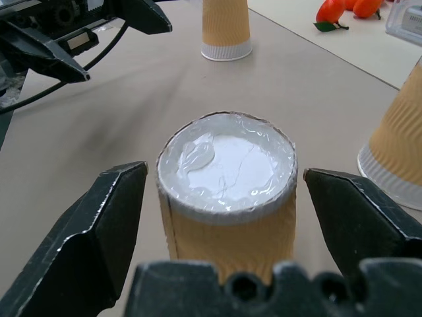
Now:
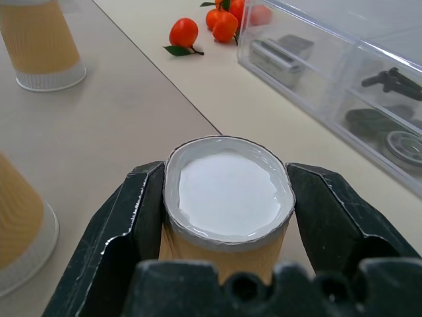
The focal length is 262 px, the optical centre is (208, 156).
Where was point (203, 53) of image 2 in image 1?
[348, 28]
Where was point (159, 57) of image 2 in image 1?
[309, 34]
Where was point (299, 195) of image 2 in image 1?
on the gripper
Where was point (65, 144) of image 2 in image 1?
[258, 93]
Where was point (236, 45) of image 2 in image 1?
[379, 19]
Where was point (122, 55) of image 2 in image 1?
[274, 34]
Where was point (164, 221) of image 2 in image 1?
on the gripper
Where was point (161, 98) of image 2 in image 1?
[322, 63]
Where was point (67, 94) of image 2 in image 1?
[243, 62]
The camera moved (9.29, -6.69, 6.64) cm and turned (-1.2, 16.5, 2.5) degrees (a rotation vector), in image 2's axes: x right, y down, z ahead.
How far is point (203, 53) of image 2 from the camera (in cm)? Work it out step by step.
Match in image 1: (348, 28)
Lens distortion: small
With the camera's turn undone = (348, 28) rotated by (1.2, -16.5, -2.5) degrees = (258, 30)
Shift in x = 258 − 203 = 55 px
Pixels from centre = 258 − 208 = 50 px
Depth = (focal length × move right − pixels from centre × move ahead) / shift = (262 × 9.29 − 50 × 6.64) / 55 = (2433.98 − 332) / 55 = 2101.98 / 55 = 38.2 cm
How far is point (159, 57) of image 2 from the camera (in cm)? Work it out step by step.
Match in image 1: (309, 34)
Lens distortion: small
With the camera's turn undone = (309, 34) rotated by (1.2, -16.5, -2.5) degrees = (224, 33)
Shift in x = 224 − 159 = 65 px
Pixels from centre = 224 − 208 = 16 px
Depth = (focal length × move right − pixels from centre × move ahead) / shift = (262 × 9.29 − 16 × 6.64) / 65 = (2433.98 − 106.24) / 65 = 2327.74 / 65 = 35.8 cm
